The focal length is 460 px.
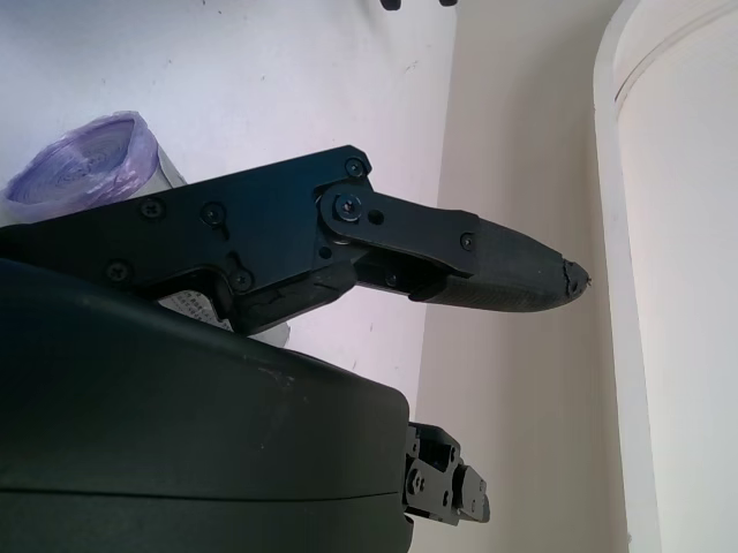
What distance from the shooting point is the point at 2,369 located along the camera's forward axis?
1.77 inches

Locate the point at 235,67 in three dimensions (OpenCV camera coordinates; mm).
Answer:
(-73, -107, 230)

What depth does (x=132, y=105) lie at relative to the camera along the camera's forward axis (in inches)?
6.94

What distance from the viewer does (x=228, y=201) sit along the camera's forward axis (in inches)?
3.02

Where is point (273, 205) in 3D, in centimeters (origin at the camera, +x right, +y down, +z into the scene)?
(-1.8, -1.3, 8.0)

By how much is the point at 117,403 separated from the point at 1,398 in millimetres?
11

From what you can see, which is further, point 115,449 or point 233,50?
point 233,50

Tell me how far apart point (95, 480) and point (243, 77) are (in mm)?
227

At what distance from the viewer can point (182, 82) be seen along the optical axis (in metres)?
0.200

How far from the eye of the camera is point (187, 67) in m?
0.203

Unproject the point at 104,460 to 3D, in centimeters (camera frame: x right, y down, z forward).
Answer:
(-3.1, 2.1, 5.0)

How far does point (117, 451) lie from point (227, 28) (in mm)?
234

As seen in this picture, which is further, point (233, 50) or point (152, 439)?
point (233, 50)

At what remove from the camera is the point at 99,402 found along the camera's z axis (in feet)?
0.167

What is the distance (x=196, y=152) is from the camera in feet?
0.665

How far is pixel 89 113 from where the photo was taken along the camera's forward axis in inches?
6.31

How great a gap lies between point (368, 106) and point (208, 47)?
6.17 inches

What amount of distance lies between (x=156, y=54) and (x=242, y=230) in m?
0.159

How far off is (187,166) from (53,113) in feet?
0.176

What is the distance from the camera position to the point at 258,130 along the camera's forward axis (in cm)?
24.0
